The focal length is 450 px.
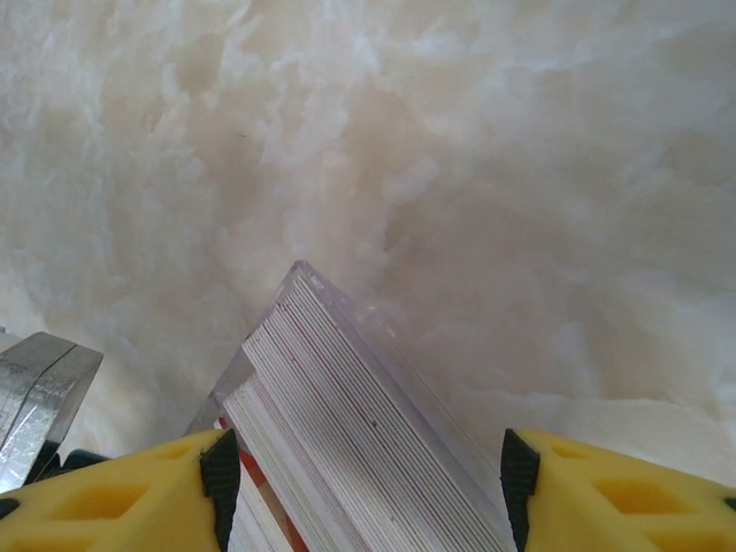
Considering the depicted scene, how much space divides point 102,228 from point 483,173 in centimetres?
24.5

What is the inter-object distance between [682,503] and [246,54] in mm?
253

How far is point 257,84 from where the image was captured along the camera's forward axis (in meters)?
0.23

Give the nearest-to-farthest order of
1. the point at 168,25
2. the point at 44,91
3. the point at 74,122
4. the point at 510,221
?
the point at 510,221 < the point at 168,25 < the point at 74,122 < the point at 44,91

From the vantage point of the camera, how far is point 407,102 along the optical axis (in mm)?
188

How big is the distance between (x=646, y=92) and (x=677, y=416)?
4.07 inches

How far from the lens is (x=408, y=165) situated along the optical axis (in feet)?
0.61

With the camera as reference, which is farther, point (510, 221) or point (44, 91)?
point (44, 91)

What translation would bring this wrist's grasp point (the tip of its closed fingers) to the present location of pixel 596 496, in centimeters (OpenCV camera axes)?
(3.2, -0.4, -2.9)

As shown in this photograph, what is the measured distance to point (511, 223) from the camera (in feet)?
0.54

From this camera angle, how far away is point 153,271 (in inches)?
10.30

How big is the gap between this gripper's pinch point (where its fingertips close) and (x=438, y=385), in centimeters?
8.5

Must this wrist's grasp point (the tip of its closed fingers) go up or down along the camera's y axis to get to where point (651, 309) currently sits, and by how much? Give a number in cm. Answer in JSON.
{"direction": "up", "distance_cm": 2.6}

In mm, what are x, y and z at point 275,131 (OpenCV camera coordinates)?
(-46, -74, 222)

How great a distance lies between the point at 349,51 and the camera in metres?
0.20

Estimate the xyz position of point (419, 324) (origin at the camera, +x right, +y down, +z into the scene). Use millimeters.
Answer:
(20, 17, 180)

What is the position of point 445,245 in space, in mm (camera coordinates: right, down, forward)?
(30, -14, 176)

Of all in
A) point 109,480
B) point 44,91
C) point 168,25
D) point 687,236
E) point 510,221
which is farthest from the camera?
point 44,91

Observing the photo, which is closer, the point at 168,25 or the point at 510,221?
the point at 510,221

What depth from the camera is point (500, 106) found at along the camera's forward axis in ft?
0.55

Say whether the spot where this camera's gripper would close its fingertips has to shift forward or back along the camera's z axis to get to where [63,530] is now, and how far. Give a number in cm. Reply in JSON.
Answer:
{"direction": "back", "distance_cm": 3.6}

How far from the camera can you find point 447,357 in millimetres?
174

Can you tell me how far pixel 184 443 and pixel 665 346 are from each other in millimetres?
139

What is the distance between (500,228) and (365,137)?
73 millimetres

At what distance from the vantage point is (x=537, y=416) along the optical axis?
6.16 inches

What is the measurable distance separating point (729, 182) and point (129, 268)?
0.29 metres
